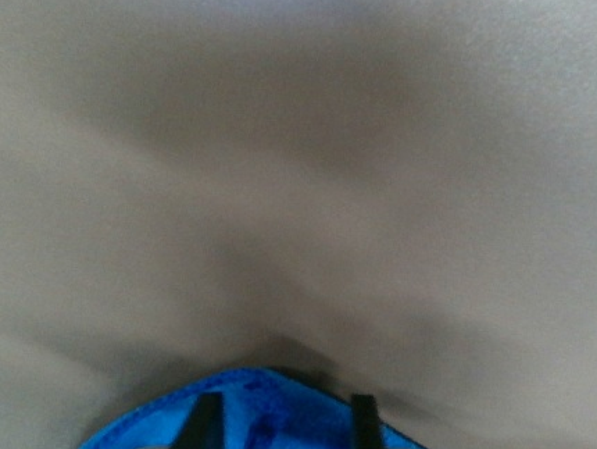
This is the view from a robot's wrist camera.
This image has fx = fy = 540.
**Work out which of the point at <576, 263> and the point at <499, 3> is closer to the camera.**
point at <499, 3>

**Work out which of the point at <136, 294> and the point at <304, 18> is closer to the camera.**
point at <304, 18>

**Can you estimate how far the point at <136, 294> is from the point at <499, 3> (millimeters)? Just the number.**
124

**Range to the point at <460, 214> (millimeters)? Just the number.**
142

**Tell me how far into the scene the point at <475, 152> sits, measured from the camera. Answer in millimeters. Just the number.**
136

